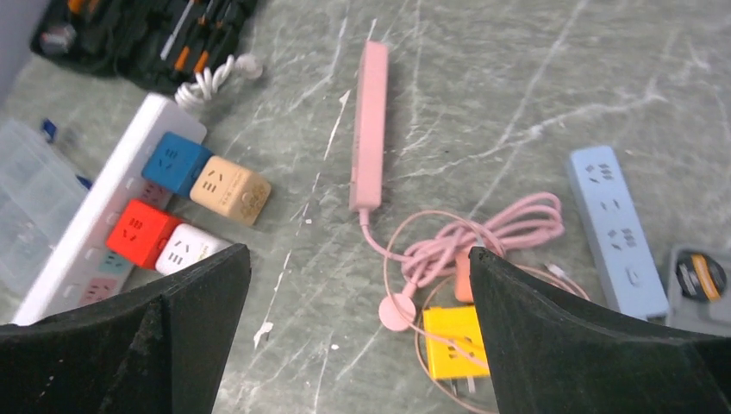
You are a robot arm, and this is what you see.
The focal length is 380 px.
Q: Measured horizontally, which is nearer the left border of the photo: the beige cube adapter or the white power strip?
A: the white power strip
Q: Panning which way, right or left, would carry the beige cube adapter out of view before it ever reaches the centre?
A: right
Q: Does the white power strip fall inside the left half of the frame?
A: yes
